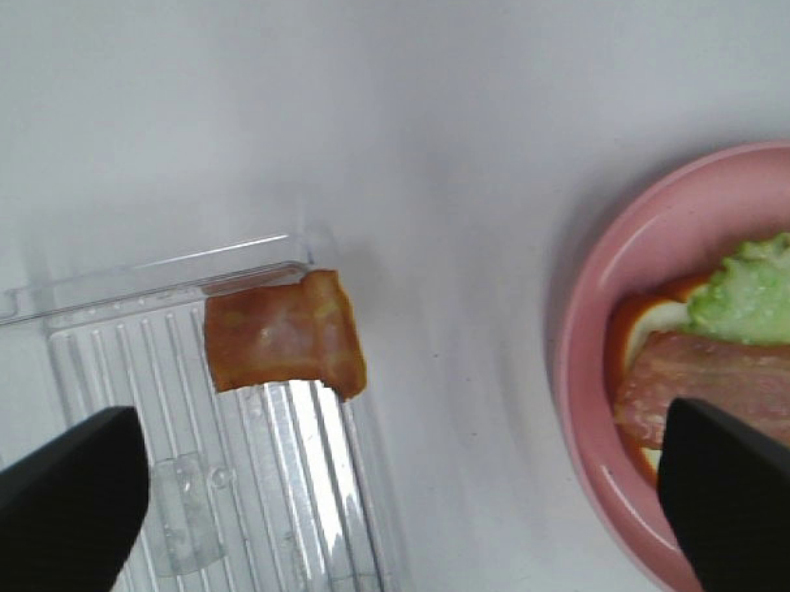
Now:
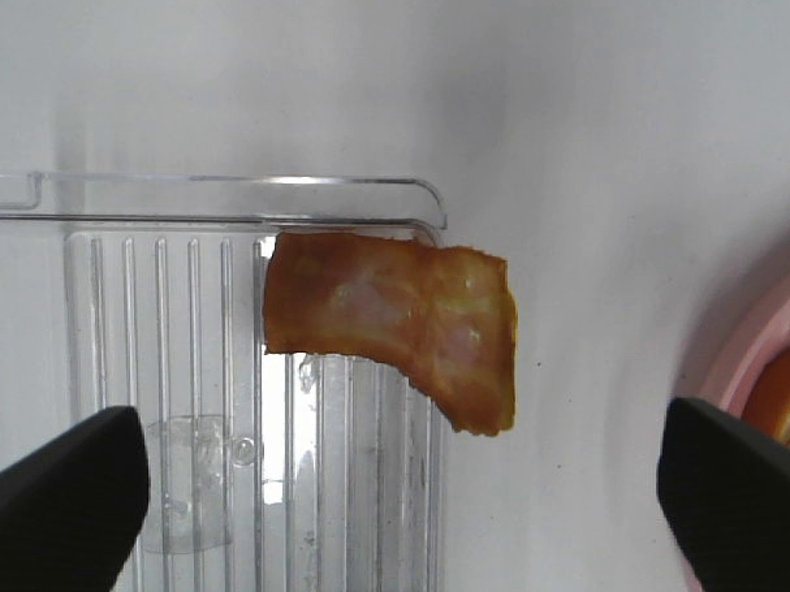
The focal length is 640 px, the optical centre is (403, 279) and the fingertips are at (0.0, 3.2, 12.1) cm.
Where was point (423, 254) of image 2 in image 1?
[302, 285]
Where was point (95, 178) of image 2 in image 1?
[58, 284]
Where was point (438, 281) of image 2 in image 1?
[311, 300]
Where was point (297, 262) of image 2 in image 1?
[225, 317]
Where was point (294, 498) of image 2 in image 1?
[268, 506]
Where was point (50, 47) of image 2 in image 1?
[8, 198]
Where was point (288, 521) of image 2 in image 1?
[267, 525]
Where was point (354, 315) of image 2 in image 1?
[279, 348]
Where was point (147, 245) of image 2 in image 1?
[110, 331]
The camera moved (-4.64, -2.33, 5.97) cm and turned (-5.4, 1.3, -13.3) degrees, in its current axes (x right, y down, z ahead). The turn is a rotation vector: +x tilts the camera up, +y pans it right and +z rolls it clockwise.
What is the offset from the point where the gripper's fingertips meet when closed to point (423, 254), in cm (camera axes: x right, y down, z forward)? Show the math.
Same point in image 1: (302, 285)
Lens distortion: small
Without the rotation = (302, 285) rotated by (5.4, -1.3, 13.3) degrees = (295, 200)
Disparity in x = 295 - 423 = -128 px
Pixels from centre = 295 - 403 = -108 px
Depth = (focal length * move right - pixels from centre * move ahead) / disparity = (640 * (-4.64) - (-108) * 5.97) / (-128) = (-2969.6 - (-644.76)) / (-128) = -2324.84 / (-128) = 18.2 cm
Right of the camera = (x - centre x) * depth / focal length = (423 - 403) * 18.2 / 640 = 0.6 cm
Down from the camera = (y - centre y) * depth / focal length = (254 - 279) * 18.2 / 640 = -0.7 cm
Offset = (right, down, depth) - fingertips = (0.6, -0.7, 18.2) - (0.0, 3.2, 12.1) = (0.6, -3.9, 6.1) cm
Would the fingertips close on that exact spot? no
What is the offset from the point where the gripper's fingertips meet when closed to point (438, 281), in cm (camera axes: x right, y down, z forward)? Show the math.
Same point in image 1: (311, 300)
Lens distortion: small
Without the rotation = (311, 300) rotated by (5.4, -1.3, 13.3) degrees = (301, 217)
Disparity in x = 301 - 438 = -137 px
Pixels from centre = 301 - 403 = -102 px
Depth = (focal length * move right - pixels from centre * move ahead) / disparity = (640 * (-4.64) - (-102) * 5.97) / (-137) = (-2969.6 - (-608.94)) / (-137) = -2360.66 / (-137) = 17.2 cm
Right of the camera = (x - centre x) * depth / focal length = (438 - 403) * 17.2 / 640 = 0.9 cm
Down from the camera = (y - centre y) * depth / focal length = (281 - 279) * 17.2 / 640 = 0.1 cm
Offset = (right, down, depth) - fingertips = (0.9, 0.1, 17.2) - (0.0, 3.2, 12.1) = (0.9, -3.1, 5.1) cm
Would the fingertips close on that exact spot? no
